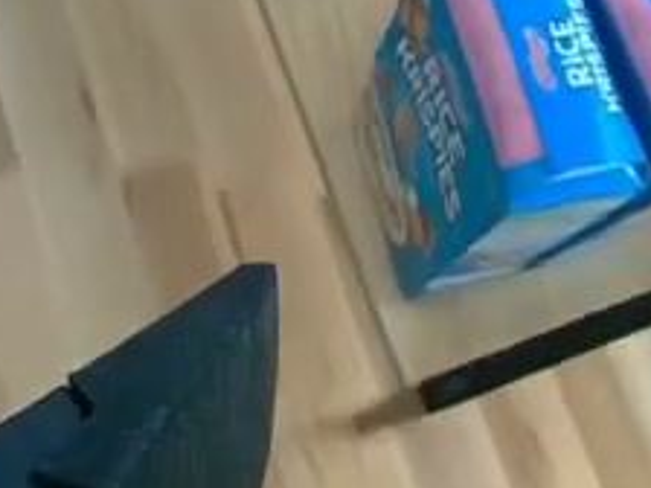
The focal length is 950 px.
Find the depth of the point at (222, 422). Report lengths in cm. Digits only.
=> 8.7
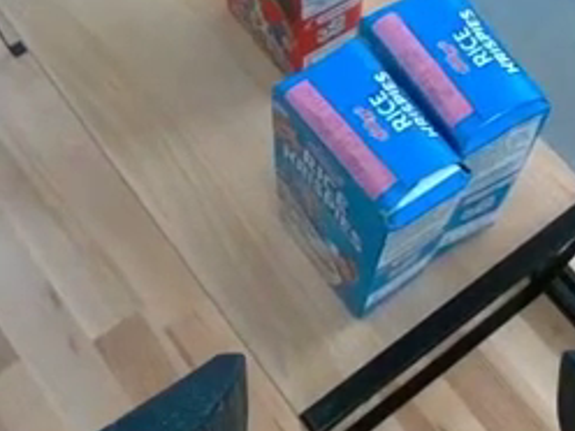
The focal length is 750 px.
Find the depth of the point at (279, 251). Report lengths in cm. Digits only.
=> 38.8
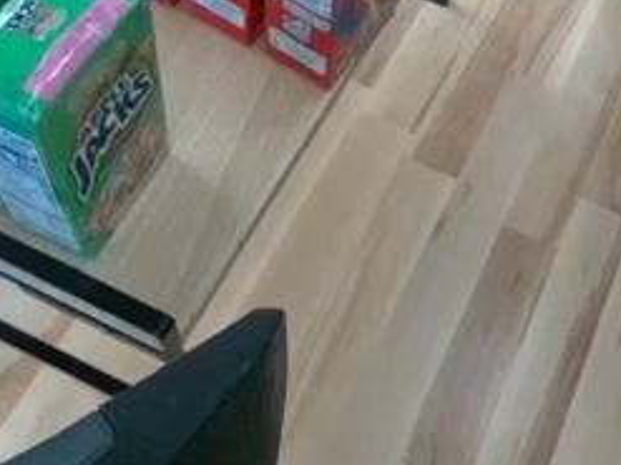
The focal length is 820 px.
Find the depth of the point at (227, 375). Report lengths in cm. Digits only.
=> 8.5
